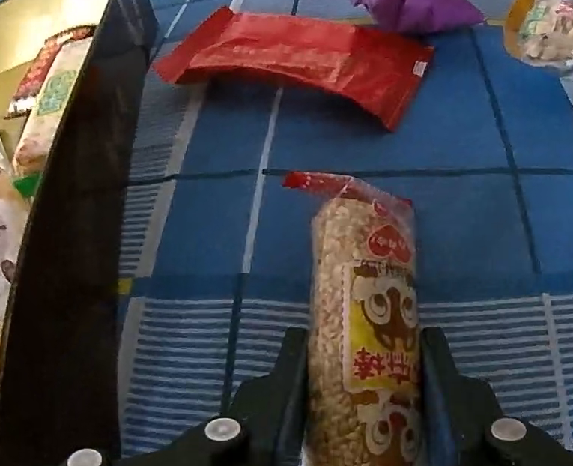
gold-lined box position in the image	(66, 297)
pixel (287, 458) depth (from camera)	7.9 centimetres
distance from camera to pixel (475, 285)	13.3 centimetres
